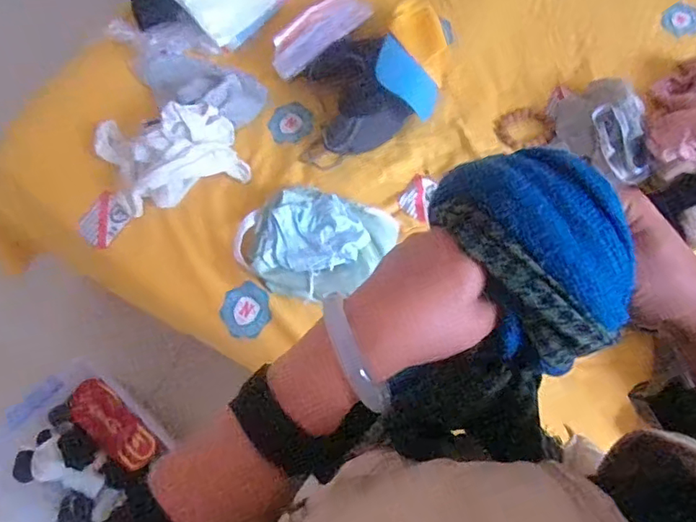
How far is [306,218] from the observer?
2.779 ft

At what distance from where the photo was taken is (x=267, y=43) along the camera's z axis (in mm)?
1006

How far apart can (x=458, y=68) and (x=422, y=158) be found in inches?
7.63

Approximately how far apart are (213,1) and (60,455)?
0.926 m

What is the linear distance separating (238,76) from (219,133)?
170mm

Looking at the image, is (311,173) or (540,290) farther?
(311,173)

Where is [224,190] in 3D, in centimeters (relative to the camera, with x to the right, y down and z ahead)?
(-21.0, -12.0, 90.6)

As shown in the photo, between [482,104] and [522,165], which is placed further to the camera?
[482,104]

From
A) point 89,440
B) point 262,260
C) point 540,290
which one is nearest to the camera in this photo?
point 540,290

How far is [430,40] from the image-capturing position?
3.168ft

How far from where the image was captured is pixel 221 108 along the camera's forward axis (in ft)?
3.174

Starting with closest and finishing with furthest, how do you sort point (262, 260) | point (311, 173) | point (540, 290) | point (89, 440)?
point (540, 290) → point (262, 260) → point (311, 173) → point (89, 440)

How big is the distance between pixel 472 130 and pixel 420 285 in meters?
0.766

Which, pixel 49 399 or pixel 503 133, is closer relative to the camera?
pixel 503 133

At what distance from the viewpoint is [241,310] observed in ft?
2.761

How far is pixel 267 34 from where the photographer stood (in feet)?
3.315

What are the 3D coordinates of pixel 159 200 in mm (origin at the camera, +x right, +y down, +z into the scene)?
(-311, -100, 883)

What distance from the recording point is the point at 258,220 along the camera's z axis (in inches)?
33.87

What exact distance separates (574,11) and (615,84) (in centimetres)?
23.2

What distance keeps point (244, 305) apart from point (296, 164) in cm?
26.9

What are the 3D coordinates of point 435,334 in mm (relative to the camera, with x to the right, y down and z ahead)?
(46, 39, 275)

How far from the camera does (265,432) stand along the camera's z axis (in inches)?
11.18

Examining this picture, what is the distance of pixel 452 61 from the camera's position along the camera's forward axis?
0.985m
